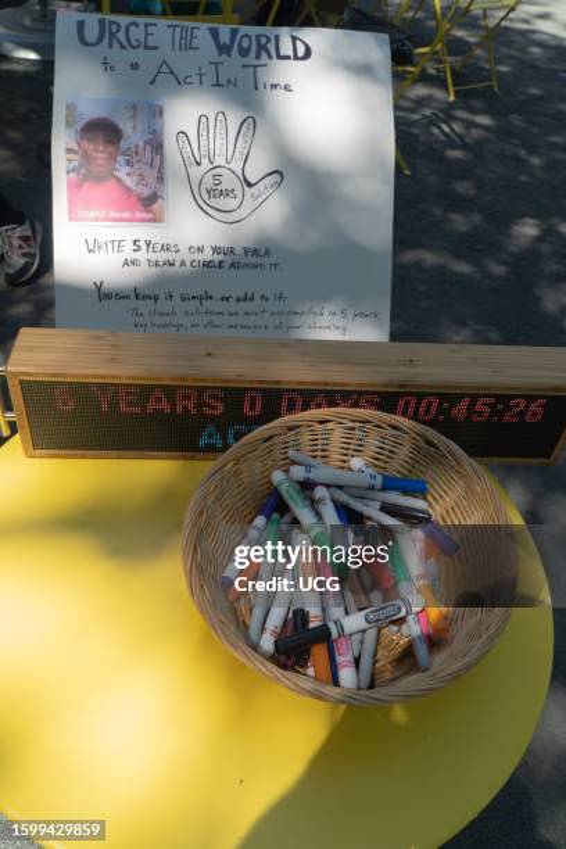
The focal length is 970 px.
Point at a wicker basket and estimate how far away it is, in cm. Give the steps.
Position in the image: (386, 454)
Edges: (197, 490), (513, 581)
Size in the image = √((513 − 197)² + (581 − 490)²) = 329 px
Physical size ≈ 32.0 cm
Depth = focal length × physical size ÷ size in the image = 970 × 32.0 ÷ 329 = 94.3 cm
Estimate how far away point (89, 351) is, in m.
1.01
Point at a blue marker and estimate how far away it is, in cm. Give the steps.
Position in the image: (355, 479)
Edges: (289, 472), (425, 486)
Size in the image = √((425 − 289)² + (486 − 472)²) = 137 px
Physical size ≈ 13.5 cm
Depth = focal length × physical size ÷ size in the image = 970 × 13.5 ÷ 137 = 95.6 cm
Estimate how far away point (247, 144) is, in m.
1.09
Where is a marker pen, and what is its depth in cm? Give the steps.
Position in the image: (312, 615)
Edges: (300, 532), (325, 683)
Size in the image = √((325 − 300)² + (683 − 532)²) = 153 px
Physical size ≈ 13.9 cm
Depth = focal length × physical size ÷ size in the image = 970 × 13.9 ÷ 153 = 88.1 cm
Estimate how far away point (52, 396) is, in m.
1.00
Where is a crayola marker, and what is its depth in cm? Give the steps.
Position in the image: (351, 624)
Edges: (276, 648), (423, 602)
Size in the image = √((423 − 276)² + (648 − 602)²) = 154 px
Physical size ≈ 13.7 cm
Depth = focal length × physical size ÷ size in the image = 970 × 13.7 ÷ 154 = 86.3 cm
